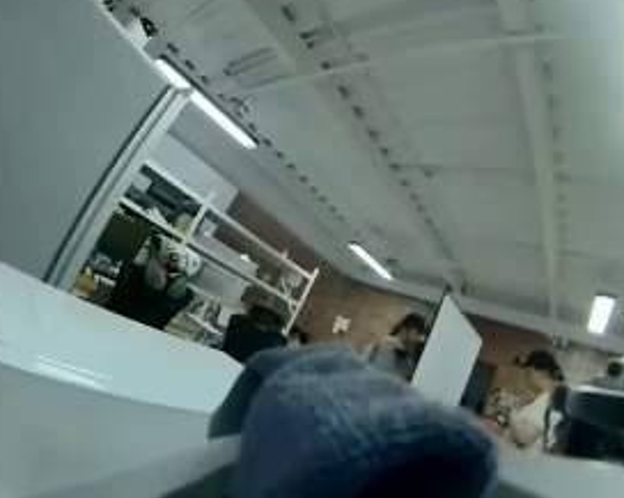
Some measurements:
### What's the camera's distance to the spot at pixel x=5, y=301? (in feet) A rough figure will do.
1 foot

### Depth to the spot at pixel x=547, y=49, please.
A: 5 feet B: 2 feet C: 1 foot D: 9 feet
A

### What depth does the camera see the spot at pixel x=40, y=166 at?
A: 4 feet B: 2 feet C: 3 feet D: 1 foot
B

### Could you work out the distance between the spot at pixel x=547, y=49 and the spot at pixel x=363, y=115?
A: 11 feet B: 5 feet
B

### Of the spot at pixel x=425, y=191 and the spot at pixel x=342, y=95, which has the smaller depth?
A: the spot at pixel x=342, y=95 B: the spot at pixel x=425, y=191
A

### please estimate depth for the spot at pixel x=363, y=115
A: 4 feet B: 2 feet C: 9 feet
C

